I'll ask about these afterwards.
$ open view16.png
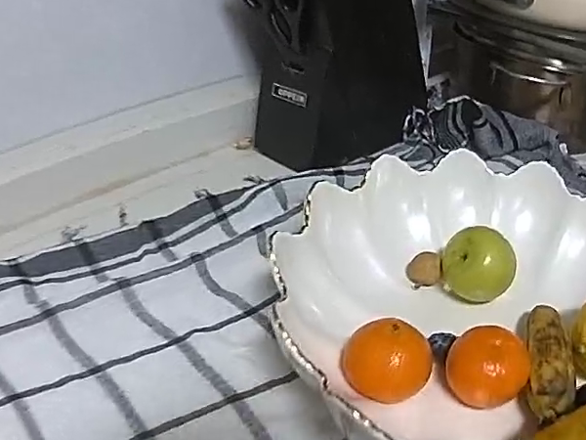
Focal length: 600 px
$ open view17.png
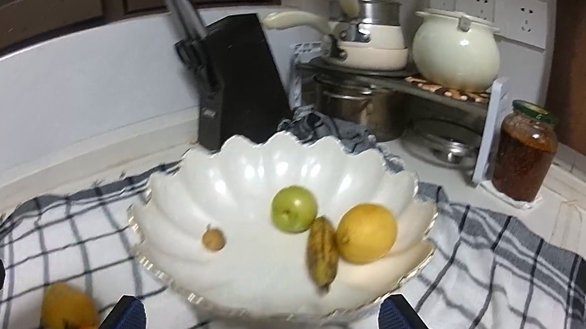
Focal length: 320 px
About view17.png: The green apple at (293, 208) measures 48 millimetres across.
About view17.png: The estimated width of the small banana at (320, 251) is 30 millimetres.
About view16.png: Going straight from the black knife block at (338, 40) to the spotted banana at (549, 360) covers 300 millimetres.
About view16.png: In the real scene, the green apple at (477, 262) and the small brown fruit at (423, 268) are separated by 42 millimetres, point to point.
